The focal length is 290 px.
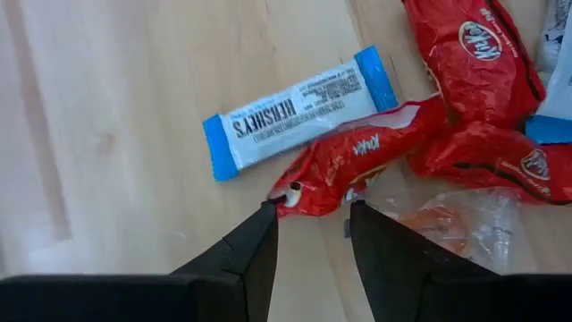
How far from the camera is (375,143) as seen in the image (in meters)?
0.114

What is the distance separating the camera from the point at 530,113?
0.119 metres

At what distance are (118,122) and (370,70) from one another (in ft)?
0.445

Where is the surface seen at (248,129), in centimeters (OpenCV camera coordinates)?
(-2.0, -1.7, 14.0)

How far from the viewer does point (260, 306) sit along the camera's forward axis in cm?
7.5

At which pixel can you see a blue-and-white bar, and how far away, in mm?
(295, 113), 138 mm

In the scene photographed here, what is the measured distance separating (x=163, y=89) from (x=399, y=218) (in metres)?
0.138

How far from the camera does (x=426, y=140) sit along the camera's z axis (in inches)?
4.58

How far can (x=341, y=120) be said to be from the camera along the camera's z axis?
133 mm

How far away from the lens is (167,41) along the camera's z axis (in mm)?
158

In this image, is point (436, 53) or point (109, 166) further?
point (109, 166)

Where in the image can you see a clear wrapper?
[465, 223]

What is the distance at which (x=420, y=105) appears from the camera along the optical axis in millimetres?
118

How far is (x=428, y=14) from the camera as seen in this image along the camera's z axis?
127mm

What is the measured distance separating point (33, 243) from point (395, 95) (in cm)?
21.0

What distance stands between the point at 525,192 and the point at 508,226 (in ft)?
0.065

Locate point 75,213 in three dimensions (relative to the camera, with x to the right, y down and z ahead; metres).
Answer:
(-0.117, 0.027, 0.158)

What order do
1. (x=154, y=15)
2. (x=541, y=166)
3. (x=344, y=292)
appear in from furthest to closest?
(x=154, y=15), (x=344, y=292), (x=541, y=166)
